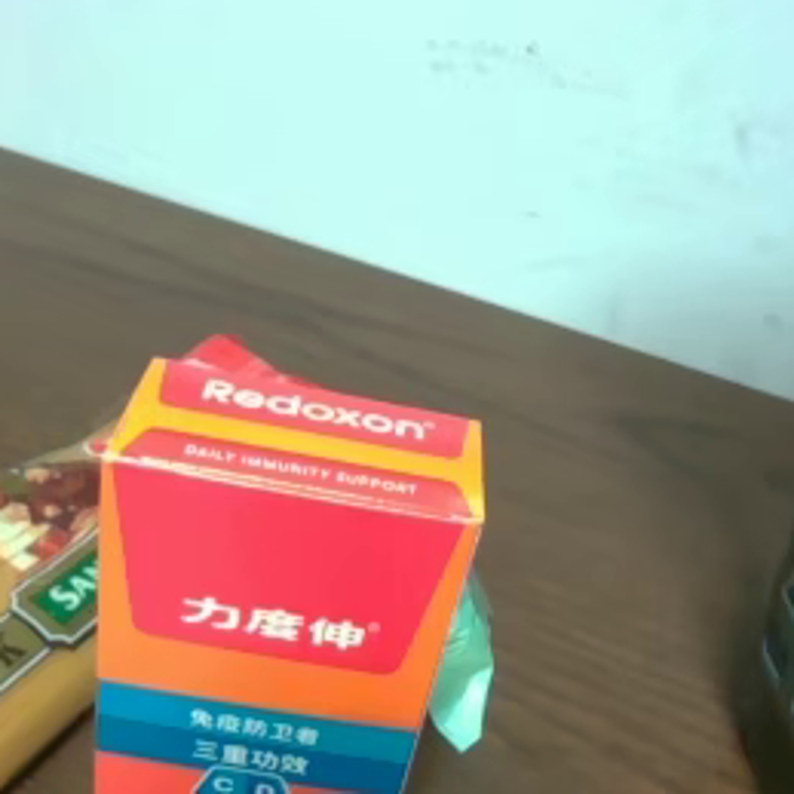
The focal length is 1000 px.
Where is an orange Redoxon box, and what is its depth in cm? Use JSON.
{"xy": [286, 492], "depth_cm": 17.5}
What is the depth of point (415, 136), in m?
0.59
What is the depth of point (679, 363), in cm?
61.4
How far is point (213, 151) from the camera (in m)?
0.63
